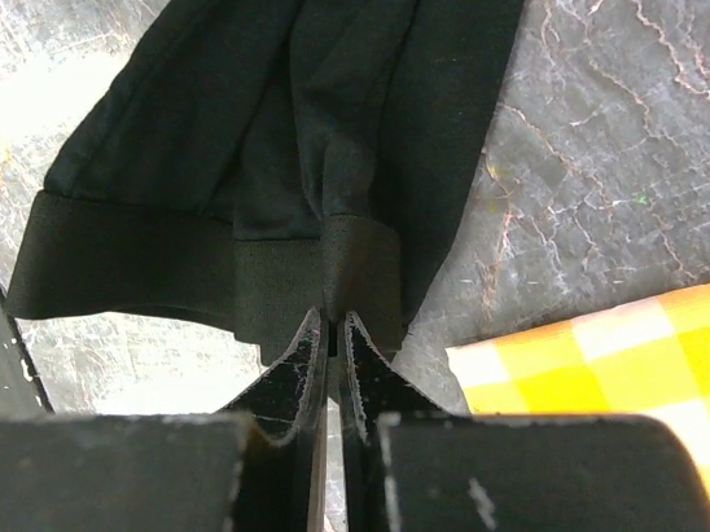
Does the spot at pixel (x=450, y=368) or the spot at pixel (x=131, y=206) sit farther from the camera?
The spot at pixel (x=450, y=368) is deeper.
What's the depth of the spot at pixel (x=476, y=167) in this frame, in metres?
I'd say 0.165 m.
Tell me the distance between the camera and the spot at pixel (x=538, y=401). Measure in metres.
It's about 0.180 m away.
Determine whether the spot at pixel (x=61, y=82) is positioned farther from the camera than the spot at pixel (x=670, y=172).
yes
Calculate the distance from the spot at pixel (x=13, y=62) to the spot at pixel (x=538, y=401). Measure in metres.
It comes to 0.253 m.
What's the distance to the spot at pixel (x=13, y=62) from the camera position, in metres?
Somewhere near 0.210 m.
